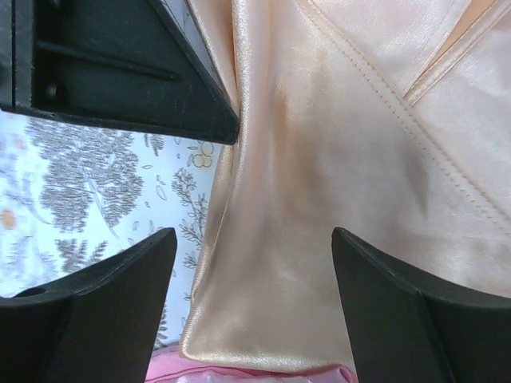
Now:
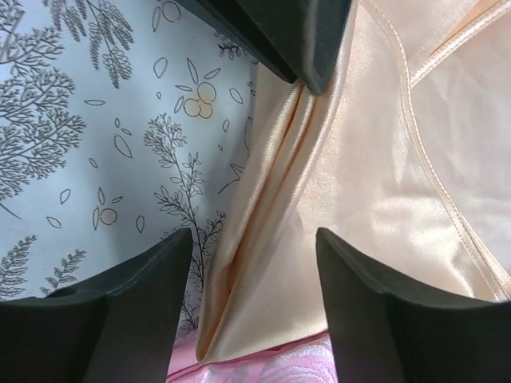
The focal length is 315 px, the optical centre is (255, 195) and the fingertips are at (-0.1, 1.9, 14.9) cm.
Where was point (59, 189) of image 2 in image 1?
[133, 221]
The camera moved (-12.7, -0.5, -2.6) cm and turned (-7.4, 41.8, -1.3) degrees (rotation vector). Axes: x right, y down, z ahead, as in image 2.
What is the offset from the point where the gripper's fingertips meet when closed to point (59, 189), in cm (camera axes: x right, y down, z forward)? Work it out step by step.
In image 1: (133, 221)
Lens distortion: small
Without the rotation = (133, 221) rotated by (7.4, -41.8, 1.3) degrees = (-362, 173)
Shift in x = -362 - 59 = -421 px
Pixels from centre = -362 - 255 = -617 px
Depth = (focal length · move right - pixels from centre · move ahead) / shift = (315 · (-12.7) - (-617) · (-2.6)) / (-421) = (-4000.5 - 1604.2) / (-421) = -5604.7 / (-421) = 13.3 cm
Right of the camera = (x - centre x) · depth / focal length = (59 - 255) · 13.3 / 315 = -8.3 cm
Down from the camera = (y - centre y) · depth / focal length = (189 - 195) · 13.3 / 315 = -0.3 cm
Offset = (right, down, depth) - fingertips = (-8.3, -0.3, 13.3) - (-0.1, 1.9, 14.9) = (-8.2, -2.2, -1.6) cm
Between the fingers? no
